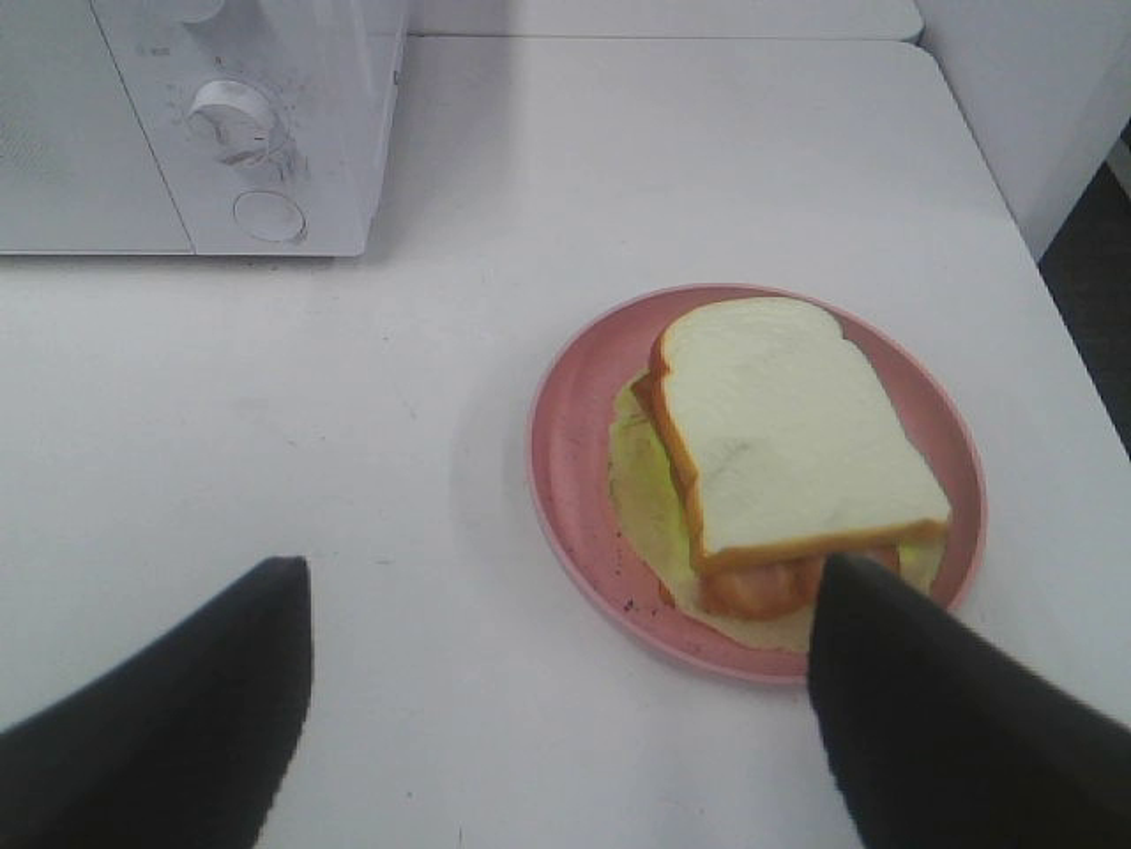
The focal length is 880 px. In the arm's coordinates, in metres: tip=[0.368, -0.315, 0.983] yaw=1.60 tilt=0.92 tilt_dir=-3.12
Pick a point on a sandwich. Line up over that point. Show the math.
Sandwich: pixel (785, 432)
Going straight down, the gripper lands at: (541, 831)
Offset right in the picture ≈ 0.104 m
Offset up in the picture ≈ 0.150 m
Picture right, in the arm's axes = (cos(yaw), sin(yaw)) = (cos(1.60), sin(1.60)) = (-0.029, 1.000)
Picture up, in the arm's axes = (-sin(yaw), cos(yaw)) = (-1.000, -0.029)
Move = offset right × picture right + offset up × picture up = 0.104 × (-0.029, 1.000) + 0.150 × (-1.000, -0.029) = (-0.153, 0.100) m
Target = tip + move = (0.368, -0.315) + (-0.153, 0.100) = (0.215, -0.215) m
Length of the move = √((-0.153)² + 0.100²) = 0.183 m
Lined up before the move (within 0.02 m)? 0.183 ≥ 0.02, so no
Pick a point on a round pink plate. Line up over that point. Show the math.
Round pink plate: pixel (571, 441)
Going straight down, the gripper lands at: (541, 831)
Offset right in the picture ≈ 0.014 m
Offset up in the picture ≈ 0.170 m
Picture right, in the arm's axes = (cos(yaw), sin(yaw)) = (cos(1.60), sin(1.60)) = (-0.029, 1.000)
Picture up, in the arm's axes = (-sin(yaw), cos(yaw)) = (-1.000, -0.029)
Move = offset right × picture right + offset up × picture up = 0.014 × (-0.029, 1.000) + 0.170 × (-1.000, -0.029) = (-0.170, 0.009) m
Target = tip + move = (0.368, -0.315) + (-0.170, 0.009) = (0.198, -0.306) m
Length of the move = √((-0.170)² + 0.009²) = 0.170 m
Lined up before the move (within 0.02 m)? 0.170 ≥ 0.02, so no
